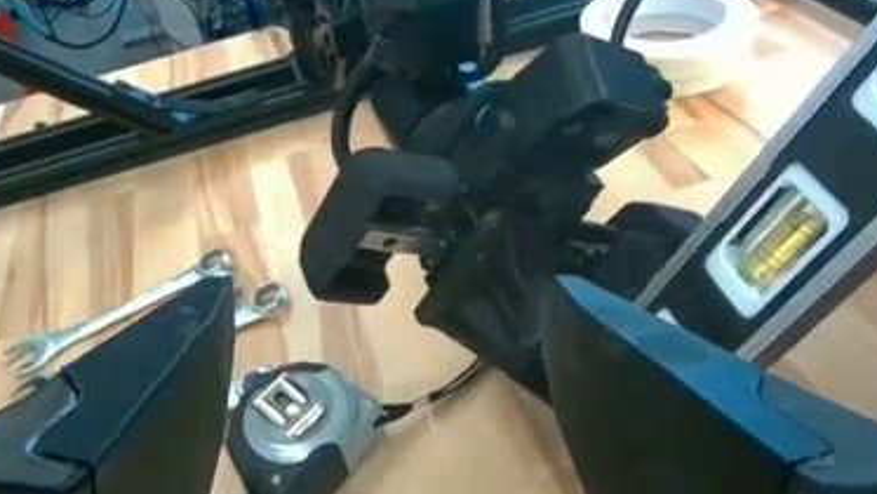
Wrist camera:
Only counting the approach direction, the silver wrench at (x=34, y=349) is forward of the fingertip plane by 28.7 centimetres.
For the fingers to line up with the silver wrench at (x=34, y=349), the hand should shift 19.2 centimetres to the left.
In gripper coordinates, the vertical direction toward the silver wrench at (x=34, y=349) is down.
